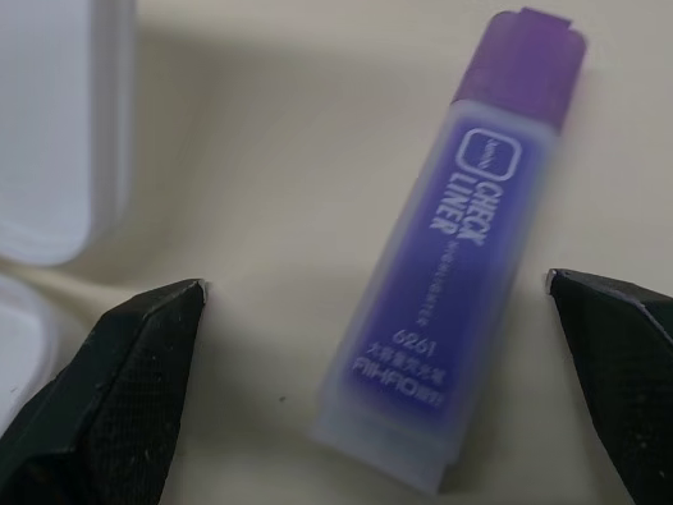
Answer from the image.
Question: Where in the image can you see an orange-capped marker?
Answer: I don't see the orange-capped marker anywhere in the frame.

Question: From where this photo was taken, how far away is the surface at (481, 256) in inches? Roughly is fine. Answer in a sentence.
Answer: It's roughly 4 in from the lens.

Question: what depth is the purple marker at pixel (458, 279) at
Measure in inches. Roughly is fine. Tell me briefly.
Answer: Somewhere near 3 in.

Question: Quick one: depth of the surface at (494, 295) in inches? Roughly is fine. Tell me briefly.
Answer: 3 in.

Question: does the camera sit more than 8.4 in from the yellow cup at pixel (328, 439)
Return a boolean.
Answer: The camera can't see the yellow cup from here.

